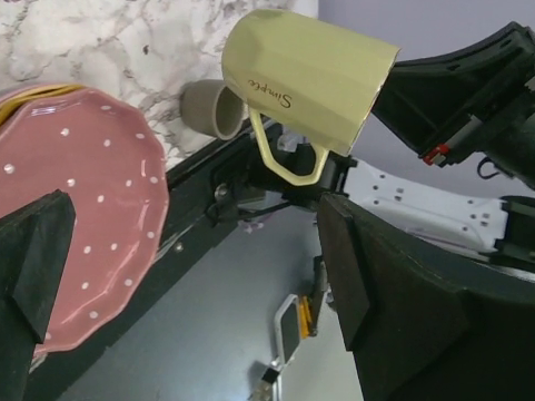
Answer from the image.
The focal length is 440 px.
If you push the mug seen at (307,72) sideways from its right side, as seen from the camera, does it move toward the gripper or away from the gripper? toward the gripper
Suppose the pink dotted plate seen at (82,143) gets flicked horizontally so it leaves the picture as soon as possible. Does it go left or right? left
